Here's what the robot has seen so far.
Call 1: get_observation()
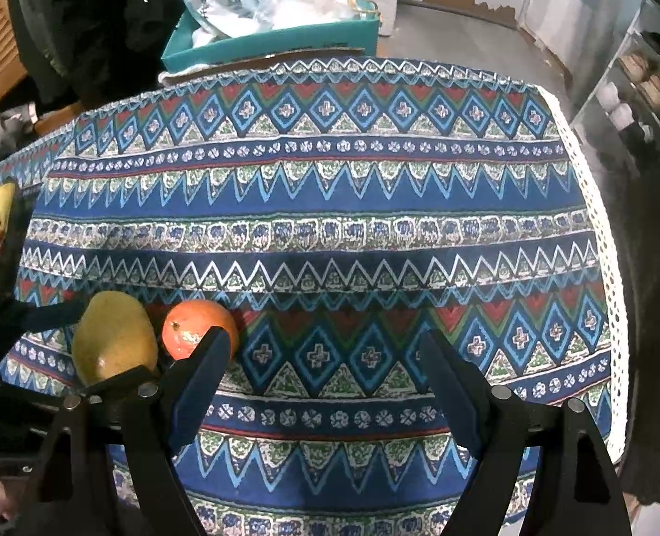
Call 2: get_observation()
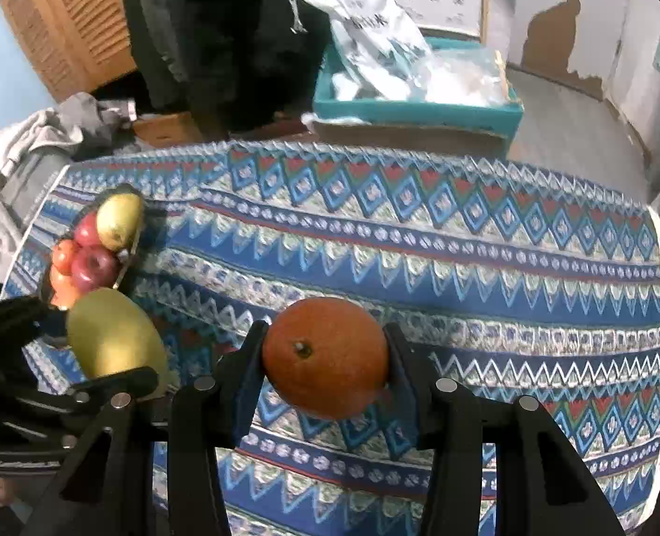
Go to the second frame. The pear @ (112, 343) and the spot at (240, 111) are 80.0 cm apart.
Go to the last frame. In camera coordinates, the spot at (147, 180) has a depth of 36.2 cm.
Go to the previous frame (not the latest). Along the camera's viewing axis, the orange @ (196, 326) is 14.7 cm out.
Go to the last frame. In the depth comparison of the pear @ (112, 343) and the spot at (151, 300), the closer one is the pear @ (112, 343).
